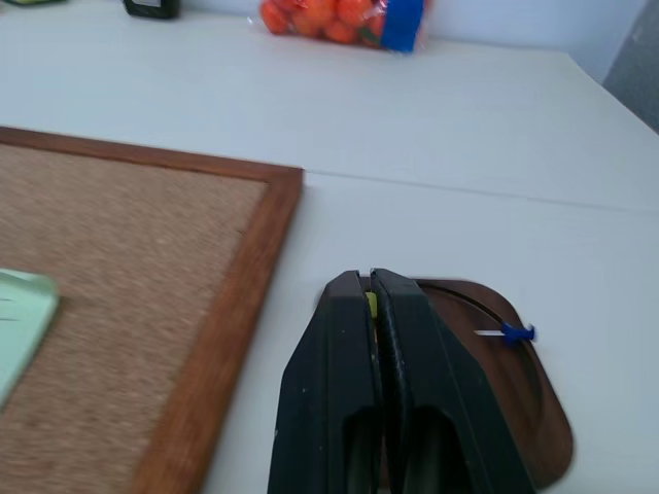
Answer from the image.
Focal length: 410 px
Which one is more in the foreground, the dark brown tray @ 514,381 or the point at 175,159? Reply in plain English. For the dark brown tray @ 514,381 versus the point at 175,159, closer to the camera is the dark brown tray @ 514,381.
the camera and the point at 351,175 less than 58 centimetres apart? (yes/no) Yes.
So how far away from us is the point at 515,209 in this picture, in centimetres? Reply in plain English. From the lens, the point at 515,209 is about 26.3 centimetres away.
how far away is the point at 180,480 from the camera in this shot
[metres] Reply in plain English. From the viewpoint of this photo, the point at 180,480 is 0.119 metres away.
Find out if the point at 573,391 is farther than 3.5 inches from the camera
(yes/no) Yes.
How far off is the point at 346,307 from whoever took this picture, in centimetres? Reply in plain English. The z-distance from the camera to the point at 346,307 is 7.6 centimetres.
